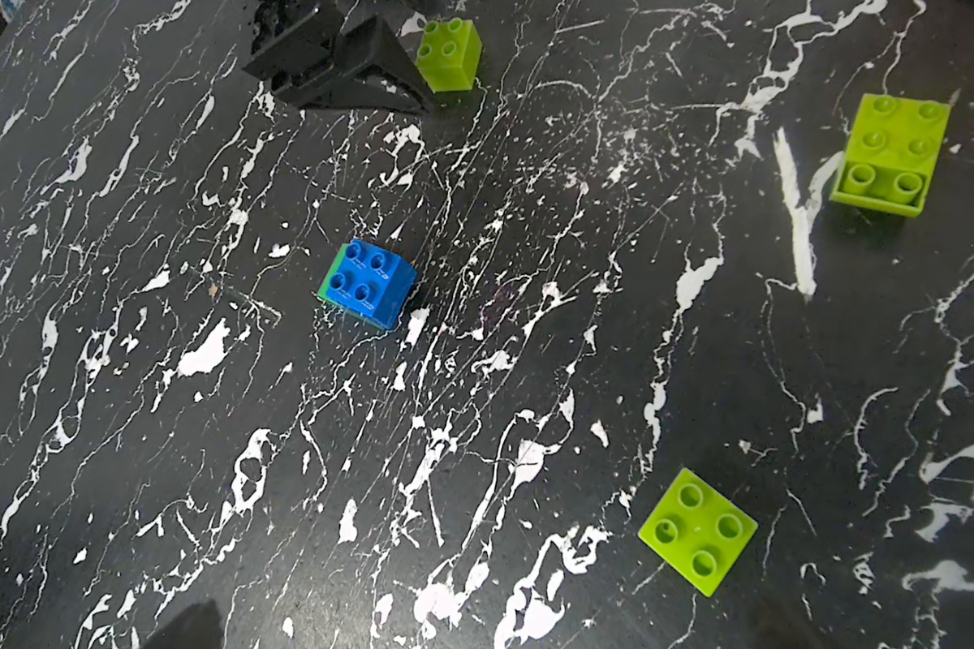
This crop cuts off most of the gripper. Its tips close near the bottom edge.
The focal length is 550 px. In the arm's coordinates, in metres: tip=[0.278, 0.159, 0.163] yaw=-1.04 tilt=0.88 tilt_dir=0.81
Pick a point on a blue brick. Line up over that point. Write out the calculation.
Blue brick: at (371, 270)
Spot straight below the gripper: (609, 584)
Gap right in the image ~ -0.110 m
Gap up in the image ~ 0.139 m
Image right, in the arm's axes = (cos(yaw), sin(yaw)) = (cos(-1.04), sin(-1.04)) = (0.506, -0.862)
Image up, in the arm's axes = (-sin(yaw), cos(yaw)) = (0.862, 0.506)
Move = gap right * image right + gap up * image up = -0.110 * (0.506, -0.862) + 0.139 * (0.862, 0.506) = (0.064, 0.165) m
Goal = tip + move = (0.278, 0.159) + (0.064, 0.165) = (0.342, 0.324) m
Length of the move = sqrt(0.064**2 + 0.165**2) = 0.177 m
Lined up before the move (within 0.02 m)? 0.177 >= 0.02, so no
